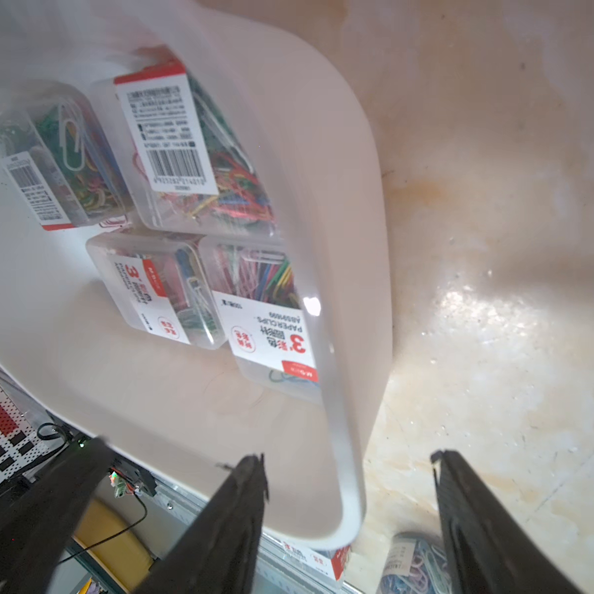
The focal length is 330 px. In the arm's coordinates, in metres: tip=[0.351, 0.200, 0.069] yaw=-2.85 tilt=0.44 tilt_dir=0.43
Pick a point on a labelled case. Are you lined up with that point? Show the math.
Labelled case: pixel (48, 139)
Spot straight below the gripper: (350, 479)
Gap right in the image ≈ -0.150 m
Gap up in the image ≈ 0.074 m
Image right, in the arm's axes = (cos(yaw), sin(yaw)) = (cos(-2.85), sin(-2.85)) = (-0.958, -0.287)
Image up, in the arm's axes = (-sin(yaw), cos(yaw)) = (0.287, -0.958)
Move = gap right × image right + gap up × image up = -0.150 × (-0.958, -0.287) + 0.074 × (0.287, -0.958) = (0.165, -0.028) m
Target = tip + move = (0.351, 0.200) + (0.165, -0.028) = (0.516, 0.172) m
Distance to move = √(0.165² + (-0.028)²) = 0.167 m
Lined up (within 0.02 m)? 0.167 ≥ 0.02, so no
